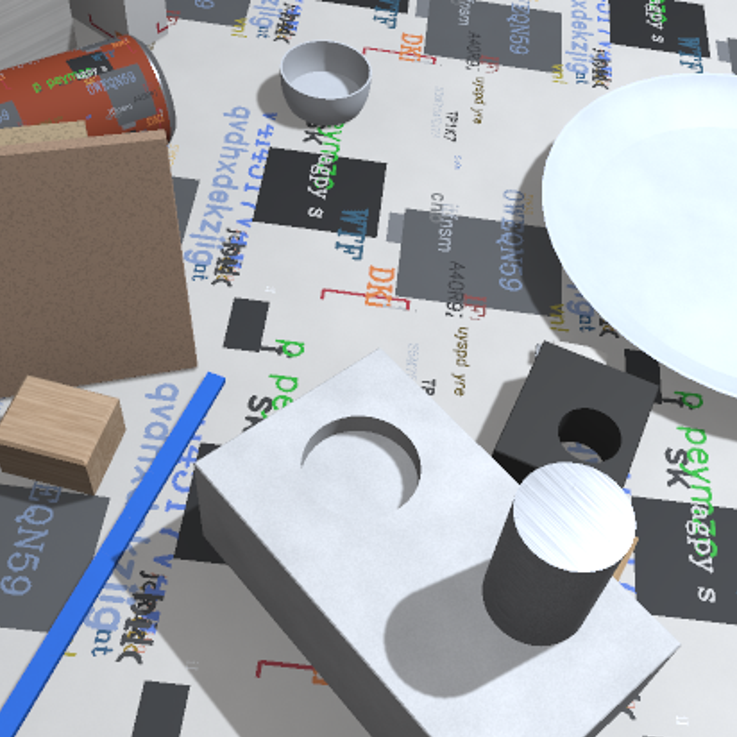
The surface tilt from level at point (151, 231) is 75 deg.
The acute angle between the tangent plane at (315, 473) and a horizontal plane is 0 deg.
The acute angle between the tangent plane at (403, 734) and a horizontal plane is 90 deg.
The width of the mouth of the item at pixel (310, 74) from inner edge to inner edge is 4.5 cm.
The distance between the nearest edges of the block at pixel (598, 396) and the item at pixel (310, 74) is 17.8 cm.
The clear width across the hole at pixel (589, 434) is 2.6 cm.
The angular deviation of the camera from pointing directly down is 37 deg.
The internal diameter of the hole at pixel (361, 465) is 4.2 cm.
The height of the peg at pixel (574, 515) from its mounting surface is 5.5 cm.
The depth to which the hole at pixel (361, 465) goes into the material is 1.0 cm.
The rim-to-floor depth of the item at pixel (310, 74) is 1.7 cm.
